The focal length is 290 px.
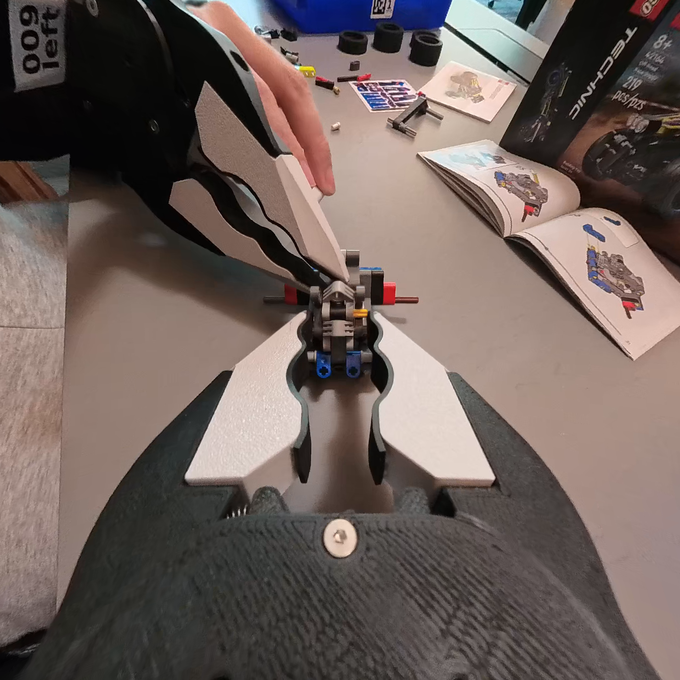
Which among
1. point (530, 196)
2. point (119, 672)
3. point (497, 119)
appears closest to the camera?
point (119, 672)

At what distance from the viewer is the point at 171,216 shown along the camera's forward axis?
163 millimetres

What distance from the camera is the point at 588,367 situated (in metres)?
0.199

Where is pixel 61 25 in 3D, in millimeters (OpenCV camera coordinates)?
(-118, -134, 122)

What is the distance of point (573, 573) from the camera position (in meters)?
0.049

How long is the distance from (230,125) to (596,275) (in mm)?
280

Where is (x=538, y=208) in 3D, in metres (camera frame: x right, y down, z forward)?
(0.182, -0.121, 0.262)

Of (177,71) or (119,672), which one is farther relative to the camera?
(177,71)

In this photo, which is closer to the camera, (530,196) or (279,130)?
(279,130)

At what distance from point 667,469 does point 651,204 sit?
226 millimetres

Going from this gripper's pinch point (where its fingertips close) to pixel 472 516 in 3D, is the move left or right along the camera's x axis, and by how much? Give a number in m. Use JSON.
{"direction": "right", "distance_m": 0.026}

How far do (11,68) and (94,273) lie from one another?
109 mm

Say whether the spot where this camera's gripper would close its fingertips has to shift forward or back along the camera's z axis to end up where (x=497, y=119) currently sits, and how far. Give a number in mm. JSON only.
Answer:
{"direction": "forward", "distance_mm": 213}

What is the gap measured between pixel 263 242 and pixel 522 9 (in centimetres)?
281.4

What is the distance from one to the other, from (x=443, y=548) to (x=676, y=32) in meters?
0.366

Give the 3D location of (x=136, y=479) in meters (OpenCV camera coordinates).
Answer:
(-0.045, 0.031, 0.062)

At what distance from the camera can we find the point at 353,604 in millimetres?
43

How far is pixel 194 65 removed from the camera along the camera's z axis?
118 mm

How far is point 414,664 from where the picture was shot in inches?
1.48

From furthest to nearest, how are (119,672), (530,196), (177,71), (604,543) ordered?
(530,196) > (604,543) > (177,71) > (119,672)

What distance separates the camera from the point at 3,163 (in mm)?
659

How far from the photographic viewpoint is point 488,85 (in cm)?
40.3

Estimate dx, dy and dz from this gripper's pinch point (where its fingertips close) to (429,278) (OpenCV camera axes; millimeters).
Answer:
(70, -33, 71)

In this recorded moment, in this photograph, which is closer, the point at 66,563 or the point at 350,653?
the point at 350,653

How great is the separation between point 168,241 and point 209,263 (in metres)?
0.038

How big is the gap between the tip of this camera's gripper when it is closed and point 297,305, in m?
0.056

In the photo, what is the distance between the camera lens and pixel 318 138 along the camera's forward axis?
16.5cm
